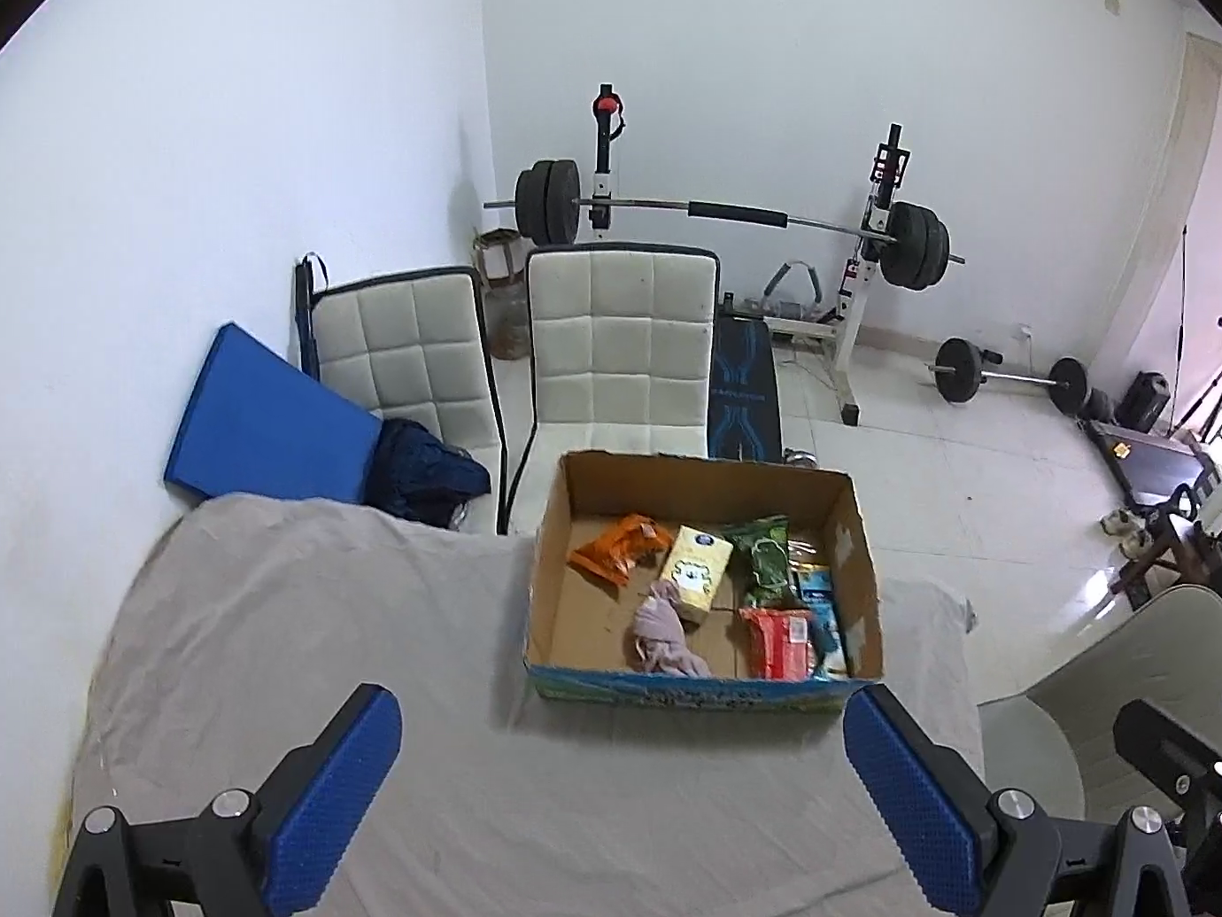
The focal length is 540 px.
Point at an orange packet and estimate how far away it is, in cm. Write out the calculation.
Position in the image: (627, 540)
Endpoints: (589, 573), (659, 528)
Size in the image = sqrt((659 - 589)^2 + (573 - 528)^2) = 83 px
Real size ≈ 9.4 cm
Distance = focal length * real size / size in the image = 540 * 9.4 / 83 = 61.2 cm
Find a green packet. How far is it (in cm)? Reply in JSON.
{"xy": [760, 544], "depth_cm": 59.6}
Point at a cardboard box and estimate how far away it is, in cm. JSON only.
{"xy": [578, 628], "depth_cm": 58.9}
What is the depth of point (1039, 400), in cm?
212.7
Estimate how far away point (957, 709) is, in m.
0.528
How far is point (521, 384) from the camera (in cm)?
201.5
